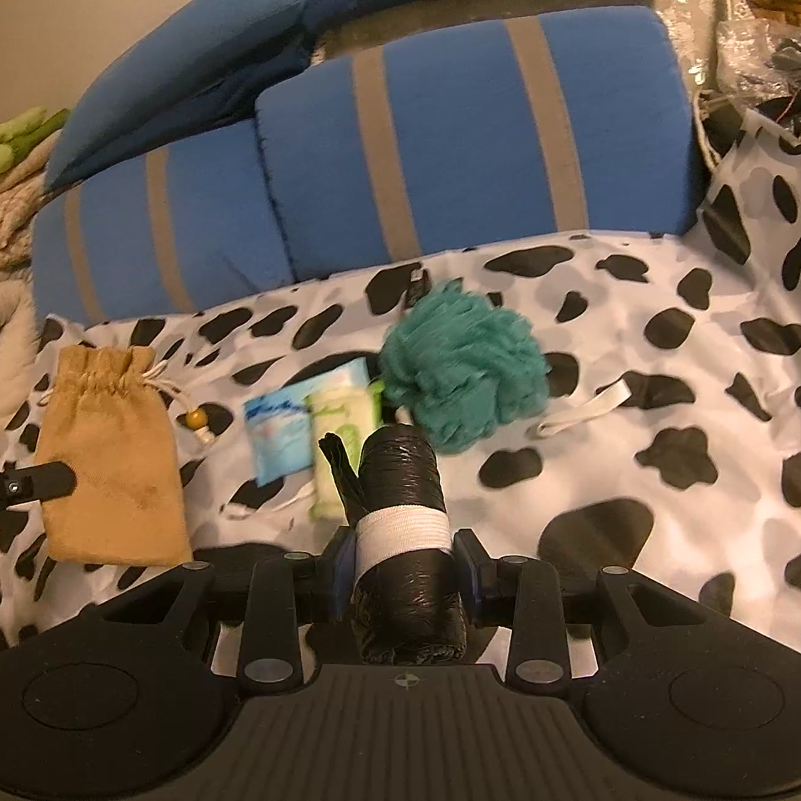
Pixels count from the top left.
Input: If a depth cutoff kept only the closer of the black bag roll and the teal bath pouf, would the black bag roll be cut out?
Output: no
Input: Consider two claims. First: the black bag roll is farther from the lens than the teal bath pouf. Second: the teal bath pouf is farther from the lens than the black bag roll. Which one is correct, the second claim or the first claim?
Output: the second claim
